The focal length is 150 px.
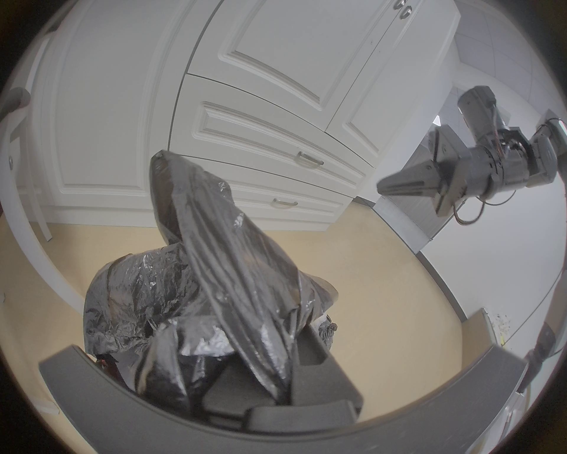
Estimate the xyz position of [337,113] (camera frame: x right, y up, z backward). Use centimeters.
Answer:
(16.7, 34.5, -38.1)

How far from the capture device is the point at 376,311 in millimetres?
591

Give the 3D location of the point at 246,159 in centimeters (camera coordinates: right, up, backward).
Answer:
(-10.0, 18.5, -39.2)

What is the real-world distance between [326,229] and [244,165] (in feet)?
2.08

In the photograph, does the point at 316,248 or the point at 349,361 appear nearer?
the point at 349,361

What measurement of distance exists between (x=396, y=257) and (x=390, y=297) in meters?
0.67

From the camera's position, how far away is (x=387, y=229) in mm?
1737

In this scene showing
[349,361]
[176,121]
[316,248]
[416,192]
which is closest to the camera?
[416,192]

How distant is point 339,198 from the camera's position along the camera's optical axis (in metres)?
0.70

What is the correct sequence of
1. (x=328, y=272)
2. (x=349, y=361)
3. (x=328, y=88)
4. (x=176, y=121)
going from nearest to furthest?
(x=176, y=121)
(x=328, y=88)
(x=349, y=361)
(x=328, y=272)

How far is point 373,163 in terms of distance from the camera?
61.2 centimetres

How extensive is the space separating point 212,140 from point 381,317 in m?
0.93

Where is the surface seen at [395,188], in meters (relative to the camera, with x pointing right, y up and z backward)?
(0.125, 0.043, -0.142)

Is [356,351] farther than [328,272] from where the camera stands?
No

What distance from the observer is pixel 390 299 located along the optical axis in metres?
0.70

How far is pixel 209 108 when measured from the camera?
261 millimetres

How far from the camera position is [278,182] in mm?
494

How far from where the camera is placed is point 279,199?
55.1 cm

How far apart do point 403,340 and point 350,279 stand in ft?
1.43

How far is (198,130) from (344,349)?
739 mm

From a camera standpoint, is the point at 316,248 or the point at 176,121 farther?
the point at 316,248

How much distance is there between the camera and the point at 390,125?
0.47 meters

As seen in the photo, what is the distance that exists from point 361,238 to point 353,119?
89.7 cm
